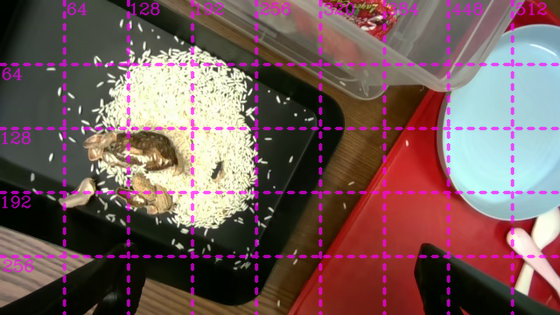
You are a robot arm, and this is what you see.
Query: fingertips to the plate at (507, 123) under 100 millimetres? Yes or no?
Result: No.
